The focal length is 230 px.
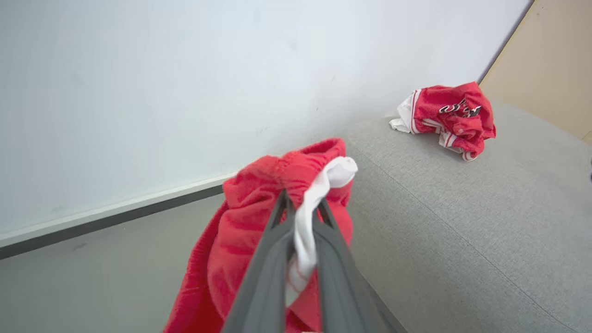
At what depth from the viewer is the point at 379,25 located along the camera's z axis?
2.155ft

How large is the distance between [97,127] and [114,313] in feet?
1.25

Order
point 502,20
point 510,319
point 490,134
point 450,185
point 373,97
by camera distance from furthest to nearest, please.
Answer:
point 502,20
point 373,97
point 490,134
point 450,185
point 510,319

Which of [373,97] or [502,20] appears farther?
[502,20]

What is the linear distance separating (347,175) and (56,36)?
19.44 inches

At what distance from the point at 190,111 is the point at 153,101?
7.7 centimetres

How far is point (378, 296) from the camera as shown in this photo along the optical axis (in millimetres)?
482

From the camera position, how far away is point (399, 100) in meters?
1.00

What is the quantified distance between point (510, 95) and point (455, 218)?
149.5 cm

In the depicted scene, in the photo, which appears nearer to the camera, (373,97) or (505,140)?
(505,140)

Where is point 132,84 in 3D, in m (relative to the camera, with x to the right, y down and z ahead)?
(-0.311, -0.175, 0.417)

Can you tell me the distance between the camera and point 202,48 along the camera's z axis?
445 mm

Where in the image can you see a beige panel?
[550,60]

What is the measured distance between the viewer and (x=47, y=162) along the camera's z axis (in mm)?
413

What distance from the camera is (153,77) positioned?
42.9 centimetres

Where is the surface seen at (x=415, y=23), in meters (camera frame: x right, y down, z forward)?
(0.394, -0.511, 0.732)

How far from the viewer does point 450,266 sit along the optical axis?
0.35 m

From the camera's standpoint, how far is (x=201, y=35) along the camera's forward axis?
1.412 ft
